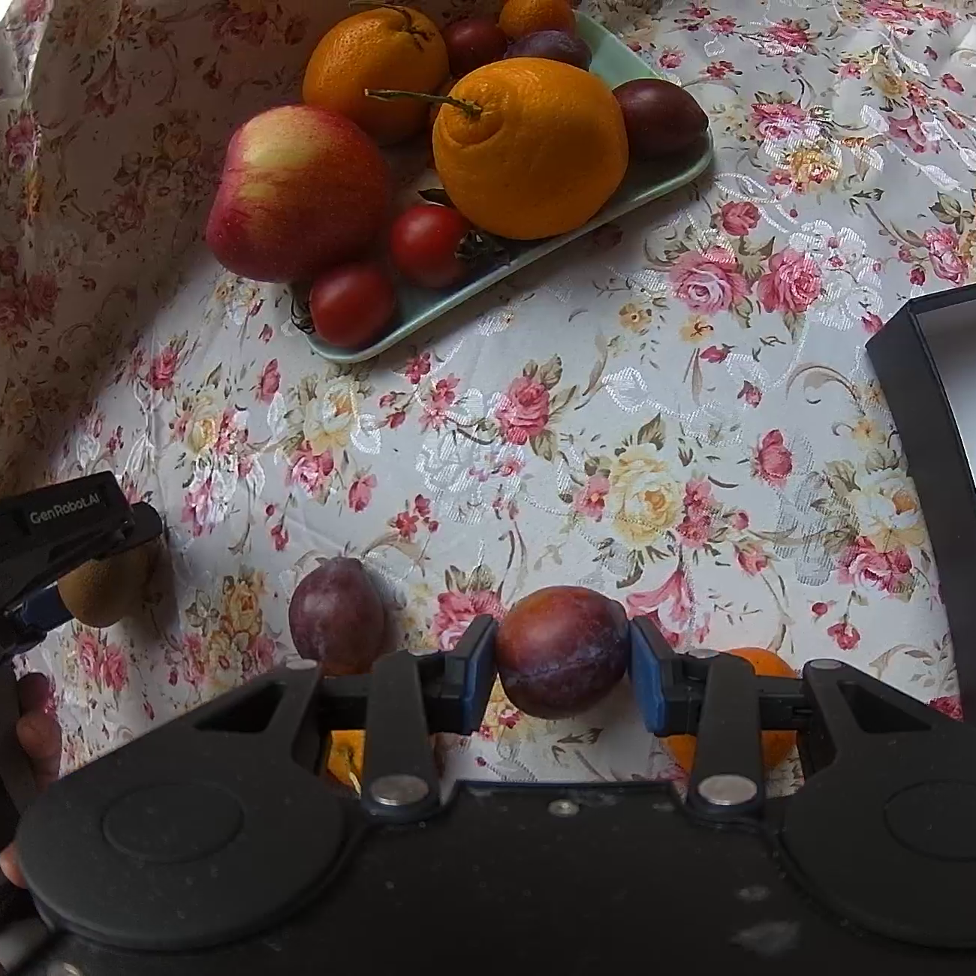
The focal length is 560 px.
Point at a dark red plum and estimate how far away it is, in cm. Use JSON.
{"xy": [561, 650], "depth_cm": 12.0}
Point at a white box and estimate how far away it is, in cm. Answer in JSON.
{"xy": [950, 526], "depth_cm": 14.5}
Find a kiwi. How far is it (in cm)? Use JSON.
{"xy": [102, 590], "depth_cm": 17.7}
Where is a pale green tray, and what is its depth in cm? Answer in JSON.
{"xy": [477, 278], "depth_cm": 19.9}
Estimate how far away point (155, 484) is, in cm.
22.3
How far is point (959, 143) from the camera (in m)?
0.174
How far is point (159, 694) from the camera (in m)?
0.211
